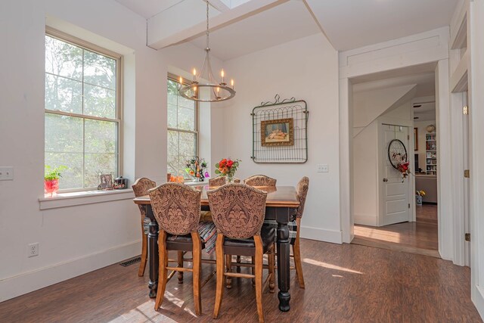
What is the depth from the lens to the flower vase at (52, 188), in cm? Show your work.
Edge pixels: (51, 179), (51, 196)
Real size across the view ≈ 17.2 cm
Apparent size = 196 - 179 = 17 px
Focal length ≈ 260 px
Depth = focal length · real size / apparent size = 260 · 17.2 / 17 = 263.1 cm
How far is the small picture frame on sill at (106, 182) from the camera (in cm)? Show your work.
Edge pixels: (105, 173), (105, 189)
Real size across the view ≈ 19.5 cm
Apparent size = 189 - 173 = 16 px
Depth = focal length · real size / apparent size = 260 · 19.5 / 16 = 316.9 cm
